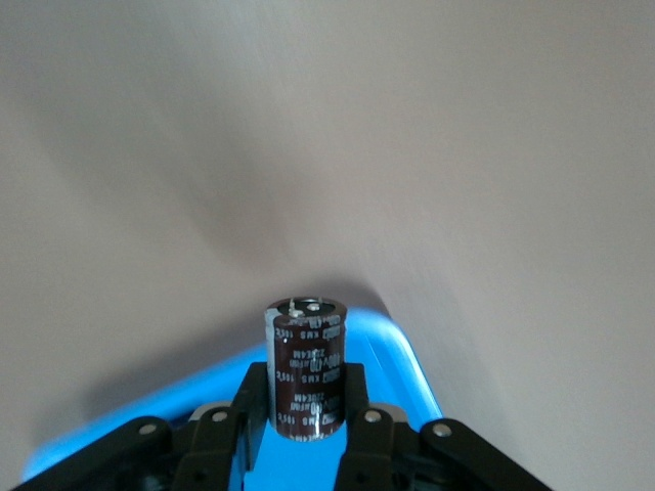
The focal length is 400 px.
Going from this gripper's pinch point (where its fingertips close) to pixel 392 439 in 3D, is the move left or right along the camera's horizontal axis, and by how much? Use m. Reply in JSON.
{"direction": "right", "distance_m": 0.027}

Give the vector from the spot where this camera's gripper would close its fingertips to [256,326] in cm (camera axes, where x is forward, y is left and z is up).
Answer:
(9.7, 3.9, 1.2)

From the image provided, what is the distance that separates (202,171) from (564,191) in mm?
227

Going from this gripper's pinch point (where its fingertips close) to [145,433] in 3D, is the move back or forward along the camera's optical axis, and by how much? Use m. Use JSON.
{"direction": "back", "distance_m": 0.057}

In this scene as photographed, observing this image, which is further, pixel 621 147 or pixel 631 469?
pixel 631 469

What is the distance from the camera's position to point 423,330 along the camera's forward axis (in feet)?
0.877

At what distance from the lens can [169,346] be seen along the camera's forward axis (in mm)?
262

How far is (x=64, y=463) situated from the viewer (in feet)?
0.313

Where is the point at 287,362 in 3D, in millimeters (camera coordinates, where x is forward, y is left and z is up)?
(135, 15, -38)

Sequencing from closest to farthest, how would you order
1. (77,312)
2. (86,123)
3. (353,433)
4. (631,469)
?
(353,433) < (86,123) < (77,312) < (631,469)

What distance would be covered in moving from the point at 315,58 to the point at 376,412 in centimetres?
19.4

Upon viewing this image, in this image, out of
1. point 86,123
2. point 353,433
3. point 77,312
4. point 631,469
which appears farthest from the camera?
point 631,469

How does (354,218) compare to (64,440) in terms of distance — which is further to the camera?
(64,440)

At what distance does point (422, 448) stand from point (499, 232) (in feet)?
0.594

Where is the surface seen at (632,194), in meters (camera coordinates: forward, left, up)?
(0.254, -0.195, 0.036)

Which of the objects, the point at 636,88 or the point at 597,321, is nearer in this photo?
the point at 636,88

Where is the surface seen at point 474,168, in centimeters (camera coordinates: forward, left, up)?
(24.5, -8.9, 5.1)

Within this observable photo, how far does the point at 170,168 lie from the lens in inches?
9.33

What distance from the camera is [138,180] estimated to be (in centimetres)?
23.8

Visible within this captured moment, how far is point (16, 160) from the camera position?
0.760 feet

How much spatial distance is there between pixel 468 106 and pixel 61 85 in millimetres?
237

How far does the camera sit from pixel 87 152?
233mm

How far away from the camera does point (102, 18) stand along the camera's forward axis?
0.715 feet

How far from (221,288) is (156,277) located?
4.2 centimetres

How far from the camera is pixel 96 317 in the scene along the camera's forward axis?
10.04 inches

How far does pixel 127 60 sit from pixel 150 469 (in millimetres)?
215

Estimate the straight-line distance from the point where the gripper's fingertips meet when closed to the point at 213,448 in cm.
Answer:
7.0
